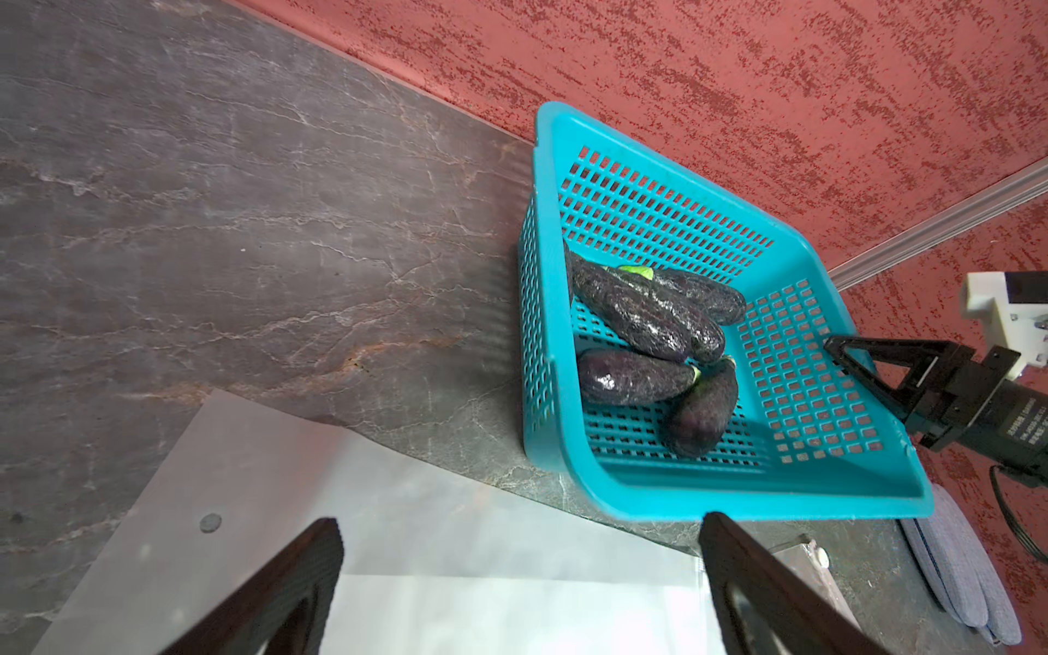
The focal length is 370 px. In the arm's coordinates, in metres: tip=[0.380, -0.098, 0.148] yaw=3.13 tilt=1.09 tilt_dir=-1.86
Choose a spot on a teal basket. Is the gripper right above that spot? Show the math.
Teal basket: at (813, 456)
Where the gripper would land: (399, 550)
Gap right in the image ≈ 0.362 m
Gap up in the image ≈ 0.076 m
Image right, in the arm's axes = (cos(yaw), sin(yaw)) = (cos(3.13), sin(3.13)) = (-1.000, 0.012)
Image up, in the arm's axes = (-sin(yaw), cos(yaw)) = (-0.012, -1.000)
Move = gap right × image right + gap up × image up = 0.362 × (-1.000, 0.012) + 0.076 × (-0.012, -1.000) = (-0.363, -0.072) m
Target = tip + move = (0.380, -0.098) + (-0.363, -0.072) = (0.017, -0.170) m
Length of the move = √((-0.363)² + (-0.072)²) = 0.370 m
Lined up (within 0.02 m)? 0.370 ≥ 0.02, so no
